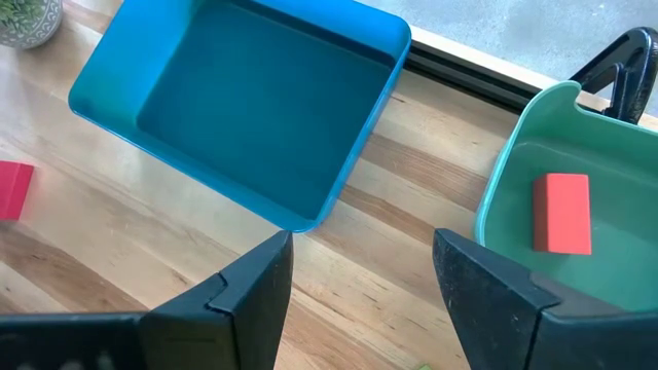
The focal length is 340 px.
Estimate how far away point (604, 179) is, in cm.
28.2
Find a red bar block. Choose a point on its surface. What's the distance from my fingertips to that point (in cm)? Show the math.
Where the fingertips would meet: pixel (366, 243), depth ≈ 10.9 cm
Red bar block: pixel (560, 189), depth ≈ 25.5 cm
Forward = object depth - fingertip depth = 25.5 - 10.9 = 14.6 cm
Right of the fingertips ≈ 16.3 cm
Down from the fingertips ≈ -1.6 cm
Straight-line distance = √(forward² + right² + down²) = √(14.6² + 16.3² + (-1.6)²) = 21.9 cm
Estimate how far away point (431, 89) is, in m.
0.316
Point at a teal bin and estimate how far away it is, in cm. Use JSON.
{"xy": [570, 140], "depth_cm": 27.9}
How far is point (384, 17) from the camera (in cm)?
26.6
